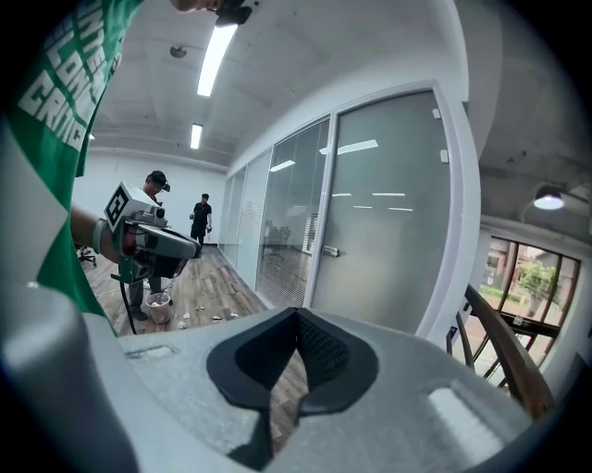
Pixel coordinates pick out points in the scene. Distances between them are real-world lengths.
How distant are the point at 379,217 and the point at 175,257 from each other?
40.14 inches

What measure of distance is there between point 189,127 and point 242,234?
342.6 cm

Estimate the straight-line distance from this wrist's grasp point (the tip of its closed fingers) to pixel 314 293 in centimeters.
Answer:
128.0

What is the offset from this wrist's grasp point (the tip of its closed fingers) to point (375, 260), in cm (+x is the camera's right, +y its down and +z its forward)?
(53.6, 10.3, 76.5)

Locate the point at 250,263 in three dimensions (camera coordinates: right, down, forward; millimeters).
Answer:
(-810, 462, 2324)

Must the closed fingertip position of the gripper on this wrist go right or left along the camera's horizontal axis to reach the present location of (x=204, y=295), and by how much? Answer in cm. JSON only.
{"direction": "left", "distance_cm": 137.5}

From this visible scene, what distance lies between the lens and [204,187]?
400.7 centimetres

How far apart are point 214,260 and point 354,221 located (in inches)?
141.01

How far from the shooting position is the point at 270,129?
2.067m

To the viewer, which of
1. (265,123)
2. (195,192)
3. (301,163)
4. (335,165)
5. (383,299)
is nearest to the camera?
(383,299)

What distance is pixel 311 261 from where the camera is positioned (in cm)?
127.1

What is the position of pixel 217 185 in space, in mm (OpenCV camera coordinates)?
(-2741, -1797, 4301)

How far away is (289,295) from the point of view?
1519 mm

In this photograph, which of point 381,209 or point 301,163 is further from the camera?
point 301,163

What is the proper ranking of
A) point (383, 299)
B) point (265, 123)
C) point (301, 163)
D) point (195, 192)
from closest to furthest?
point (383, 299) → point (301, 163) → point (265, 123) → point (195, 192)

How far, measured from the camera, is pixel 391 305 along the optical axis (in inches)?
29.60

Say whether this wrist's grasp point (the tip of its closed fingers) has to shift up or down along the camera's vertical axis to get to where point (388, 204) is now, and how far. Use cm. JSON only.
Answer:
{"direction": "up", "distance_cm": 26.6}

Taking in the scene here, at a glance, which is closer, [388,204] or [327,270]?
[388,204]

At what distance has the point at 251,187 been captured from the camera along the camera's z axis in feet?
8.137

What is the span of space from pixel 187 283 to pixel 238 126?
3.966 m

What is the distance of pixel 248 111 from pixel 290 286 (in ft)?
12.472

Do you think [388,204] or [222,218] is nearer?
[388,204]

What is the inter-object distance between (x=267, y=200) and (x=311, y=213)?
905 mm

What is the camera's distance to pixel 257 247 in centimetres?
211.7

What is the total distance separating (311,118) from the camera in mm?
1313

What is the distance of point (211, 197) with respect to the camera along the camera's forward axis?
423.4 centimetres

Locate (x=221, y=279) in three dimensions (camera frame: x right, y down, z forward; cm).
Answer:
(-144.5, 81.3, 242.8)
